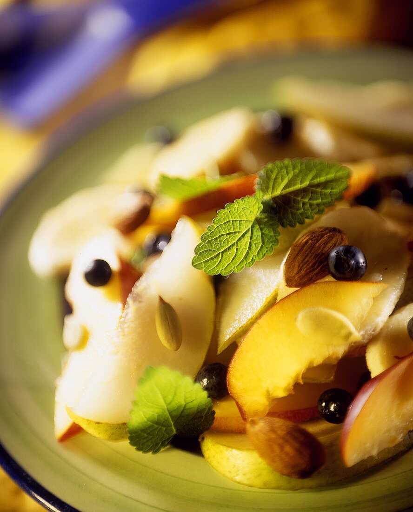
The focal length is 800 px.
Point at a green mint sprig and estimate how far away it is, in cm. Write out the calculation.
Position in the image: (269, 212)
Opposite edges: (195, 267), (340, 164)
Size in the image = √((340 − 195)² + (267 − 164)²) = 178 px
Actual size ≈ 5.5 cm
Distance = focal length × actual size ÷ size in the image = 800 × 5.5 ÷ 178 = 24.7 cm
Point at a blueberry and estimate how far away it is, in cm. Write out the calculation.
Position in the image: (347, 263)
Opposite edges: (328, 257), (365, 269)
Size in the image = √((365 − 328)² + (269 − 257)²) = 39 px
Actual size ≈ 1.1 cm
Distance = focal length × actual size ÷ size in the image = 800 × 1.1 ÷ 39 = 22.6 cm
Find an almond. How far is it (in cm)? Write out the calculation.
Position in the image: (286, 447)
Opposite edges: (246, 423), (321, 467)
Size in the image = √((321 − 246)² + (467 − 423)²) = 87 px
Actual size ≈ 2.4 cm
Distance = focal length × actual size ÷ size in the image = 800 × 2.4 ÷ 87 = 22.1 cm
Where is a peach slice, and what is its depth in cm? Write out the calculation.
Position in the image: (290, 346)
Opposite edges: (233, 396), (377, 282)
Size in the image = √((377 − 233)² + (396 − 282)²) = 184 px
Actual size ≈ 5.2 cm
Distance = focal length × actual size ÷ size in the image = 800 × 5.2 ÷ 184 = 22.6 cm
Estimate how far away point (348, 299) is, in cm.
22.5
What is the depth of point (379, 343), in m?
0.227
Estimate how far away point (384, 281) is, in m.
0.234
